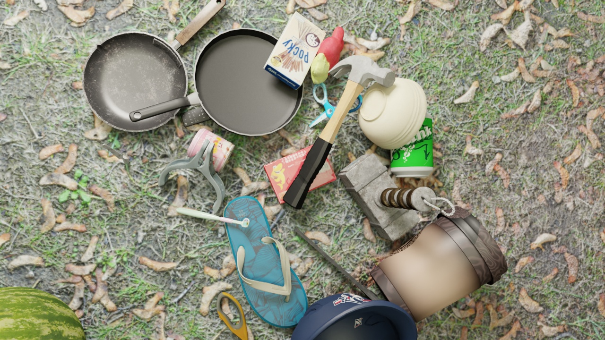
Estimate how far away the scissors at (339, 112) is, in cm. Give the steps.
Edges: (356, 82), (326, 141)
True size across the line of sight ≈ 13.9 cm
Size in pixels = √((356 - 326)² + (141 - 82)²) = 66 px
Focal length ≈ 430 px
Distance from the camera = focal length · true size / size in pixels = 430 · 13.9 / 66 = 90.6 cm
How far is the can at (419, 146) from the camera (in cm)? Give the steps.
Edges: (426, 113), (426, 176)
True size across the line of sight ≈ 13.6 cm
Size in pixels = 176 - 113 = 63 px
Distance from the camera = focal length · true size / size in pixels = 430 · 13.6 / 63 = 92.8 cm
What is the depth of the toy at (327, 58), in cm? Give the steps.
Edges: (341, 27), (315, 84)
True size across the line of sight ≈ 13.2 cm
Size in pixels = √((341 - 315)² + (84 - 27)²) = 63 px
Distance from the camera = focal length · true size / size in pixels = 430 · 13.2 / 63 = 90.1 cm
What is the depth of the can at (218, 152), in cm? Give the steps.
Edges: (191, 140), (228, 159)
True size across the line of sight ≈ 8.3 cm
Size in pixels = √((228 - 191)² + (159 - 140)²) = 42 px
Distance from the camera = focal length · true size / size in pixels = 430 · 8.3 / 42 = 85.0 cm
